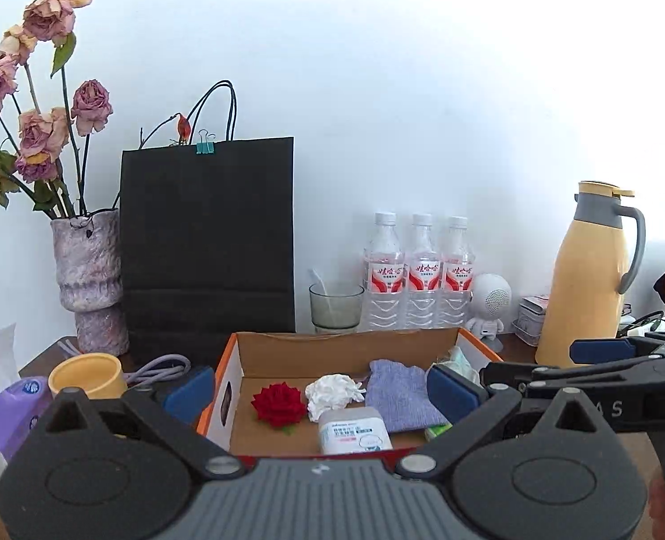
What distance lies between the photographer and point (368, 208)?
1.749ft

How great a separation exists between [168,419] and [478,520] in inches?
2.89

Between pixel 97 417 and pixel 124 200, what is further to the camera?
pixel 124 200

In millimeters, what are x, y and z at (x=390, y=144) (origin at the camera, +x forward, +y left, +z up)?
(513, -96, 206)

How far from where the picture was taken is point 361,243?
545mm

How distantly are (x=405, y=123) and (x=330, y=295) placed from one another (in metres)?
0.311

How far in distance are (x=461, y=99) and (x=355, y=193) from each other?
26.3cm

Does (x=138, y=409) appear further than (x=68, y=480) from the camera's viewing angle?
Yes

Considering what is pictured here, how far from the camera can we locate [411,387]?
395 millimetres

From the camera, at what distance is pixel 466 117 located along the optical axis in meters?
0.512

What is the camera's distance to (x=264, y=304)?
43.3 centimetres

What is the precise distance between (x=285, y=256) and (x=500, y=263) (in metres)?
0.411

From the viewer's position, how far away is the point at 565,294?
0.420 m

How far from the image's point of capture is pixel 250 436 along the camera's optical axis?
321mm

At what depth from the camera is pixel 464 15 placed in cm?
46.1

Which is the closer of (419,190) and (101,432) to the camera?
(101,432)

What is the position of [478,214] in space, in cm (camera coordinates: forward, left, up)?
(55.3, -26.1, 10.1)

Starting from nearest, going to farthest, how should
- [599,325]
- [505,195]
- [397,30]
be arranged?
[599,325]
[397,30]
[505,195]

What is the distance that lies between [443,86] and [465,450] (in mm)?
589

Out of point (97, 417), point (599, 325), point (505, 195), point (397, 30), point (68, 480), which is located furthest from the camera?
point (505, 195)

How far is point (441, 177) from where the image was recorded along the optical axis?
53.3 centimetres

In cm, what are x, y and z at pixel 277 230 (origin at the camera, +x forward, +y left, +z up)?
(41.2, 6.8, 5.0)

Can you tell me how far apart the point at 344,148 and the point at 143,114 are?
34.8cm
